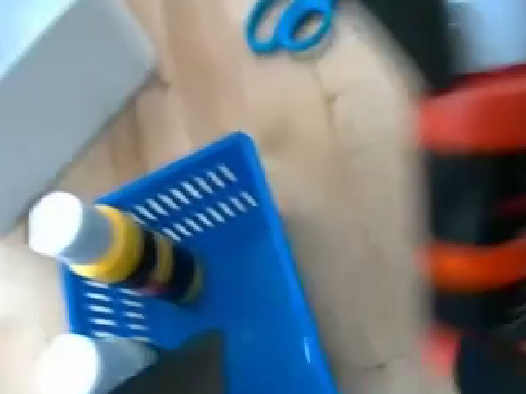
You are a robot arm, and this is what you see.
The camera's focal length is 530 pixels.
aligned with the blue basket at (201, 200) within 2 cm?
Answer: No.
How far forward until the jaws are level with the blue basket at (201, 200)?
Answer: 0.171 m.
